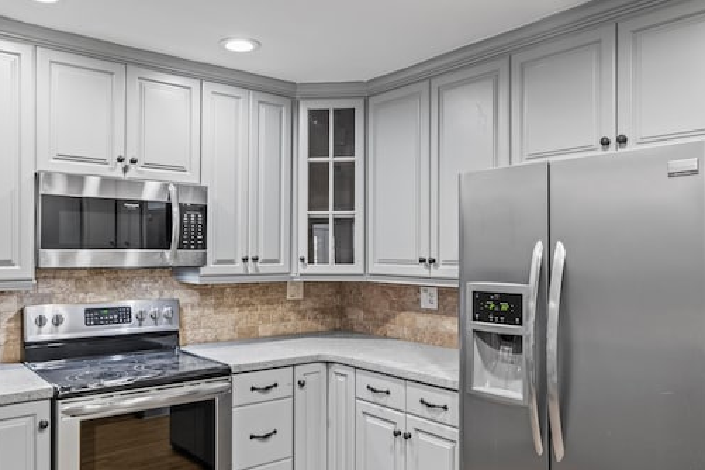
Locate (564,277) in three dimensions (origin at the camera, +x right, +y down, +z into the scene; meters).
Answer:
(0.68, 0.14, 1.90)

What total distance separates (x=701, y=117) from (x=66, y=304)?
275 cm

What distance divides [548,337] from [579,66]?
1.15 m

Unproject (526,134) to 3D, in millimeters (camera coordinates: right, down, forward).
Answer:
(749, -431, 2565)

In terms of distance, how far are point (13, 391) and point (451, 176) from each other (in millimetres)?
2098

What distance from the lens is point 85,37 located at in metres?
2.61

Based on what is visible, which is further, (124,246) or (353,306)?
(353,306)

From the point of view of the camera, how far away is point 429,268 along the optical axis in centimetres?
297

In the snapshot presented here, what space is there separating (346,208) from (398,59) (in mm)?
868

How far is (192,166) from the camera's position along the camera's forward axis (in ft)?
9.70

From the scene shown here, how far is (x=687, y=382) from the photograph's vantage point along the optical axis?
1.64m

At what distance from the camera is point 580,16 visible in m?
2.36

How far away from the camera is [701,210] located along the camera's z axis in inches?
64.3

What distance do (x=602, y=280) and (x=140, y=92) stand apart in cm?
219

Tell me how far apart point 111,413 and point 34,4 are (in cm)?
164

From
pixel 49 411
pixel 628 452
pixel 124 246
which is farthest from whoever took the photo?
pixel 124 246

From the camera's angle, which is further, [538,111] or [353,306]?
[353,306]

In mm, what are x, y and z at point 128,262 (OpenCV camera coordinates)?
(-1042, 128, 2680)

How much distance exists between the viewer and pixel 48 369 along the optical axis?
2509 millimetres

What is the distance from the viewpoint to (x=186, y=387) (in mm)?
2509

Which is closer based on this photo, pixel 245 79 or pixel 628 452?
pixel 628 452

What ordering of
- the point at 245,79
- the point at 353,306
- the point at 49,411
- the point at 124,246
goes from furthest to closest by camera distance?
the point at 353,306
the point at 245,79
the point at 124,246
the point at 49,411

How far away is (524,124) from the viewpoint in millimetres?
2579
